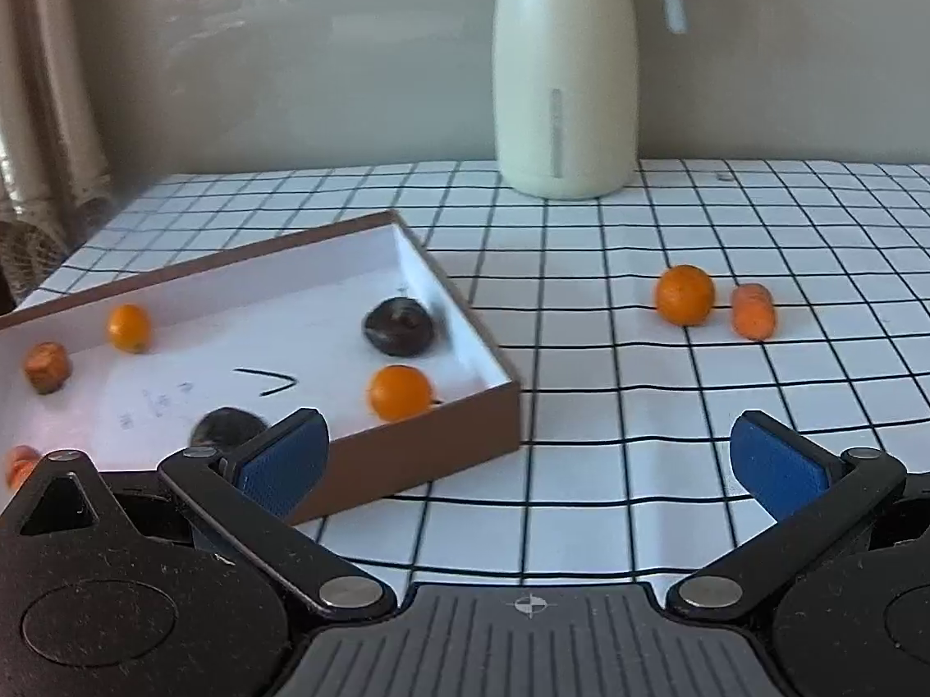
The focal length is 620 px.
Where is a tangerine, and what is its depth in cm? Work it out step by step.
Position in the image: (684, 291)
Edge pixels: (684, 264), (684, 326)
Size in pixels = 326 - 264 = 62 px
True size ≈ 3.8 cm
Depth = focal length · true size / size in pixels = 620 · 3.8 / 62 = 38.0 cm
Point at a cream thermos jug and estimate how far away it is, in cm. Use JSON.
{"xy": [565, 24], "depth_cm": 46.6}
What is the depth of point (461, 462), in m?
0.28
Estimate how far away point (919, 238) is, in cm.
46.5
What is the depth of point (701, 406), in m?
0.32
